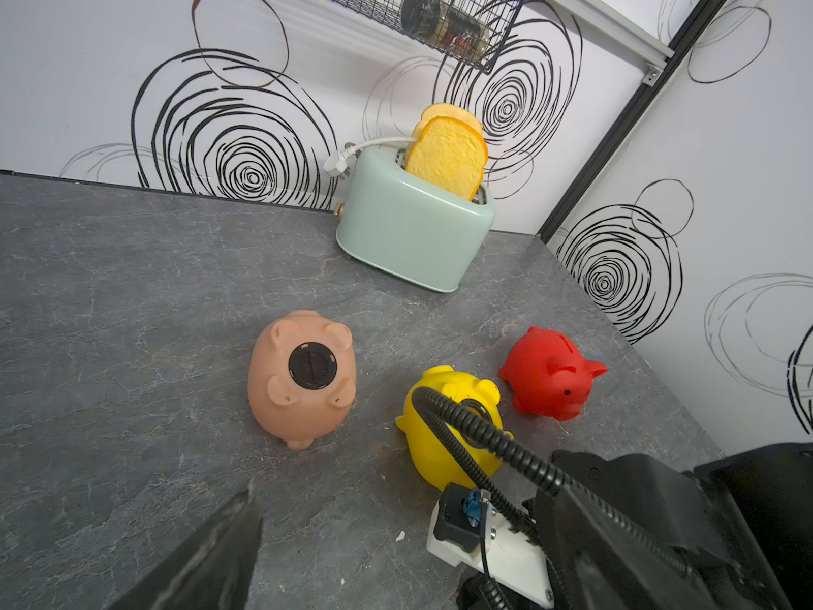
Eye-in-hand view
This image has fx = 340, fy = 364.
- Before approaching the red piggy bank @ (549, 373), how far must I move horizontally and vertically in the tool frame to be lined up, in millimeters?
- right: 186 millimeters, down: 182 millimeters
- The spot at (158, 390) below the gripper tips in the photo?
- no
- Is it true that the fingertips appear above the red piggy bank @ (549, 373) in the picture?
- no
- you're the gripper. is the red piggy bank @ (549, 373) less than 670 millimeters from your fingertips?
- yes
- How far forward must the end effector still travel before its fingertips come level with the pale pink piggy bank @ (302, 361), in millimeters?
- 196 millimeters
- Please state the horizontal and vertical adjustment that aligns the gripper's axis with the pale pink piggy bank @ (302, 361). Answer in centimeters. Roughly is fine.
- left: 9 centimeters, down: 9 centimeters
